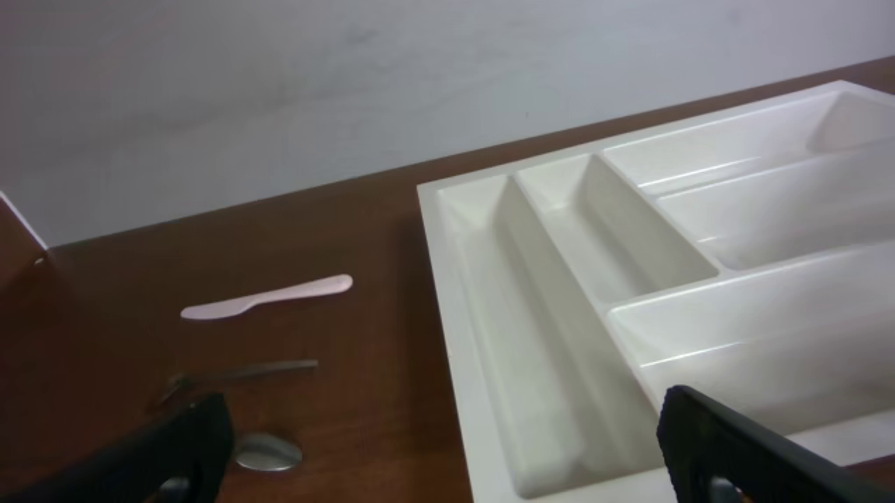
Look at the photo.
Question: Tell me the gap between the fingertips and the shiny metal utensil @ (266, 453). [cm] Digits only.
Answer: 23.5

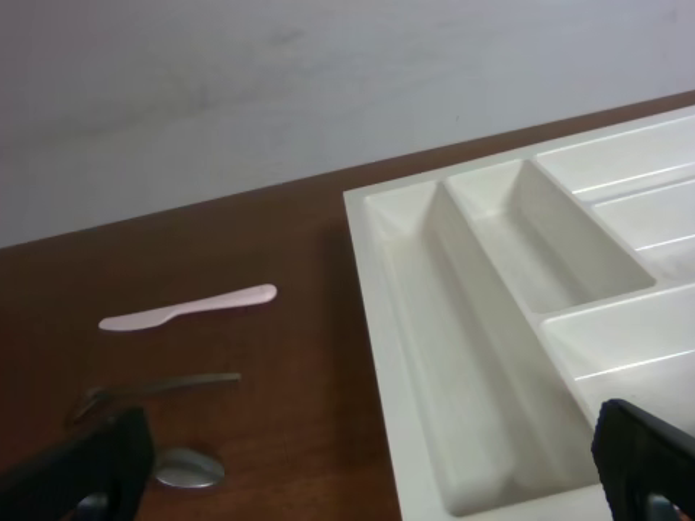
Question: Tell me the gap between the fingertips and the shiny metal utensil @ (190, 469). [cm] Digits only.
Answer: 23.4

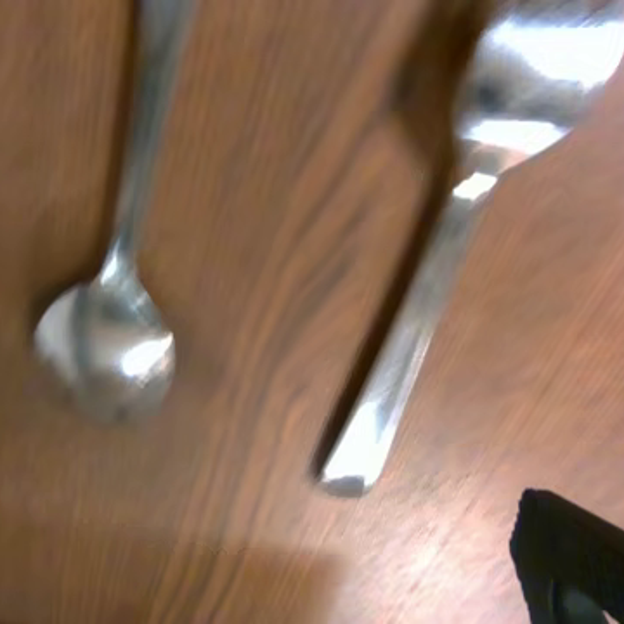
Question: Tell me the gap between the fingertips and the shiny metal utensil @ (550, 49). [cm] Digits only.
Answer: 12.5

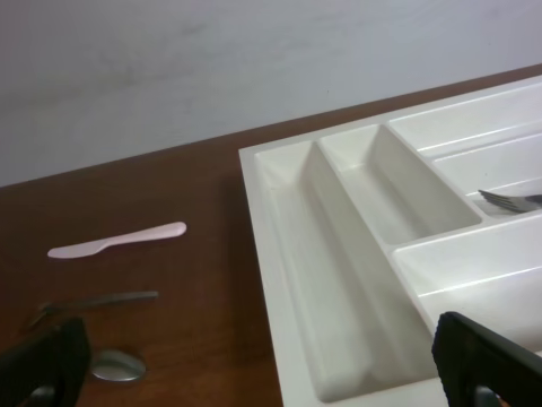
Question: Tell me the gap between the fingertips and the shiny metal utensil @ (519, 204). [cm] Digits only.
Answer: 34.4

